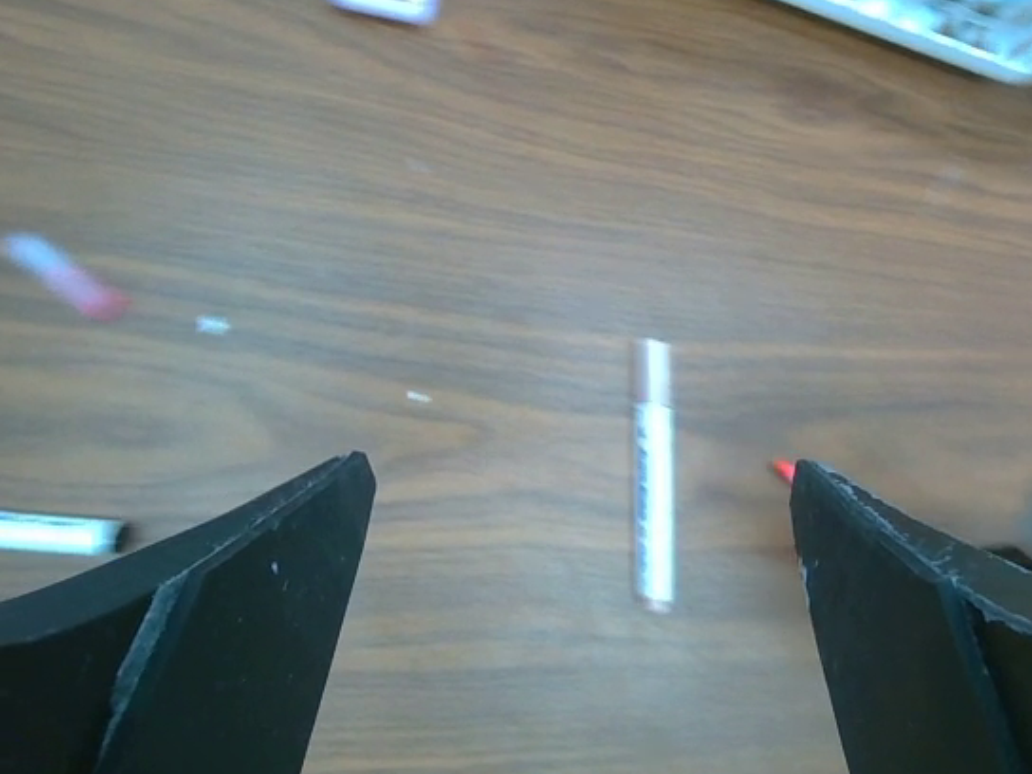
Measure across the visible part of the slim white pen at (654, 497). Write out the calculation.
Real size ≈ 12.3 cm
Endpoints: (654, 340), (654, 609)
Size in the image = 609 - 340 = 269 px
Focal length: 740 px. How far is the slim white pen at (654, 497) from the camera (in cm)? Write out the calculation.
Depth = focal length × real size / size in the image = 740 × 12.3 / 269 = 33.8 cm
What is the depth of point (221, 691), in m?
0.092
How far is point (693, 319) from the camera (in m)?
0.359
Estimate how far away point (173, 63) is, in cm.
30.9
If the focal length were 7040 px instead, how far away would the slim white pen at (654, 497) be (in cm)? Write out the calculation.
Depth = focal length × real size / size in the image = 7040 × 12.3 / 269 = 321.9 cm
